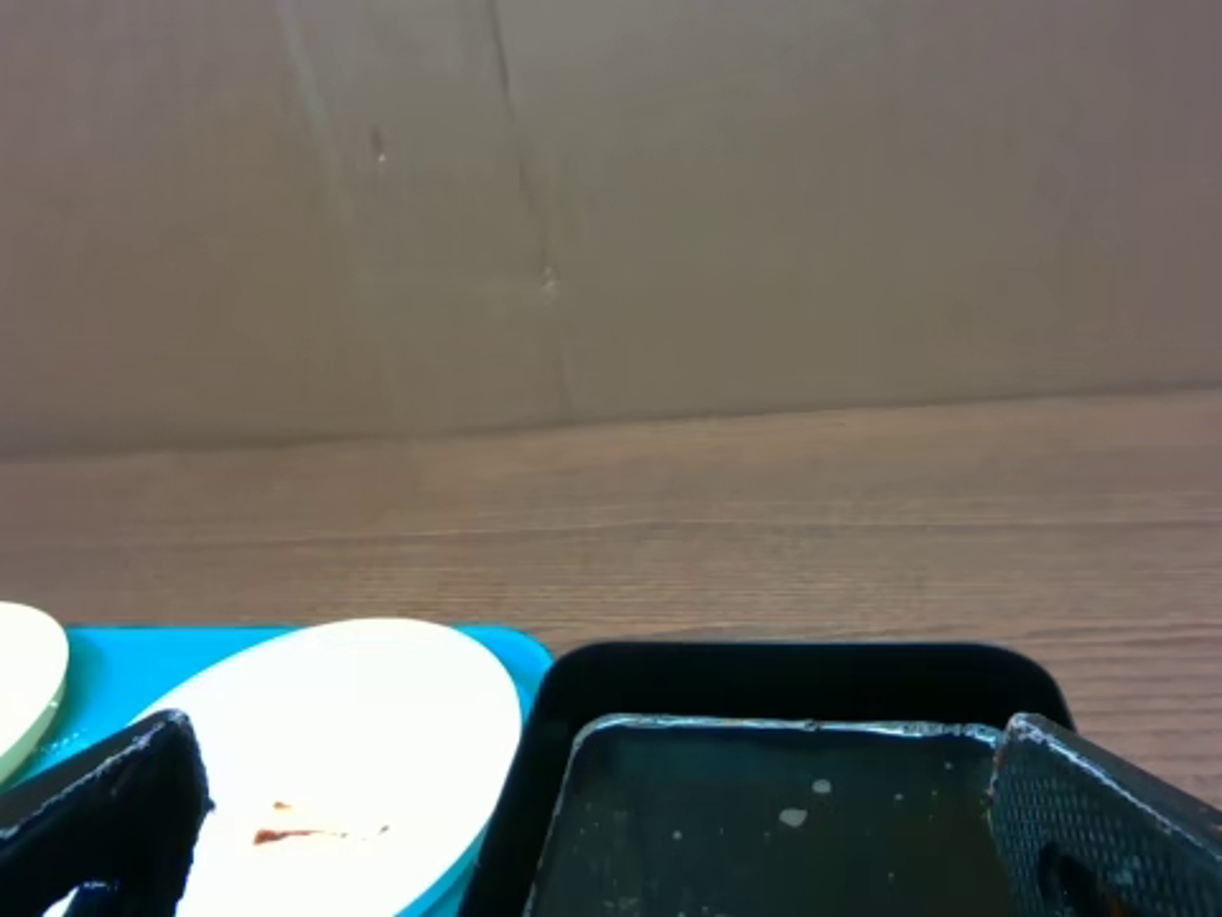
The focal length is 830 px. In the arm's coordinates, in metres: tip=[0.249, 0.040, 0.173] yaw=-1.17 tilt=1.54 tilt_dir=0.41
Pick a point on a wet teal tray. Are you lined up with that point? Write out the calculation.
Wet teal tray: pixel (133, 663)
Spot straight below the gripper: below the picture
Error right in the picture ~ -0.278 m
Error up in the picture ~ 0.273 m
Picture right, in the arm's axes = (cos(yaw), sin(yaw)) = (cos(-1.17), sin(-1.17)) = (0.390, -0.921)
Picture up, in the arm's axes = (-sin(yaw), cos(yaw)) = (0.921, 0.390)
Move = error right * picture right + error up * picture up = -0.278 * (0.390, -0.921) + 0.273 * (0.921, 0.390) = (0.143, 0.363) m
Target = tip + move = (0.249, 0.040) + (0.143, 0.363) = (0.392, 0.403) m
Distance to move = sqrt(0.143**2 + 0.363**2) = 0.390 m
Lined up (within 0.02 m)? 0.390 >= 0.02, so no
